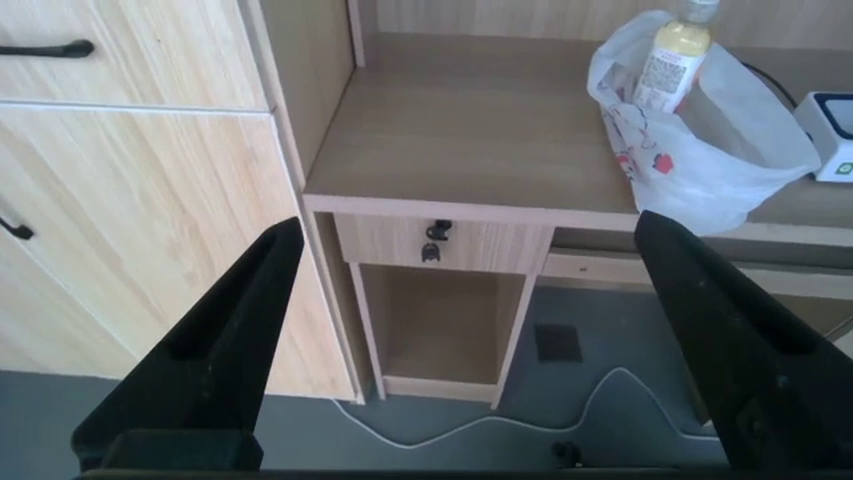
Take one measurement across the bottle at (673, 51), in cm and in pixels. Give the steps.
Actual size ~ 5.7 cm
Endpoints: (654, 43), (701, 62)
Apparent size = sqrt((701 - 654)**2 + (62 - 43)**2) = 51 px
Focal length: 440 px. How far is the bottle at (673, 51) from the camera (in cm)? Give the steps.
Depth = focal length * actual size / apparent size = 440 * 5.7 / 51 = 49.2 cm
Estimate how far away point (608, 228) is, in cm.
50.6
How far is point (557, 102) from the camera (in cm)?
63.7
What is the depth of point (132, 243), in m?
0.59
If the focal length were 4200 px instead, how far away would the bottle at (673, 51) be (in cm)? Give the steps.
Depth = focal length * actual size / apparent size = 4200 * 5.7 / 51 = 469.4 cm
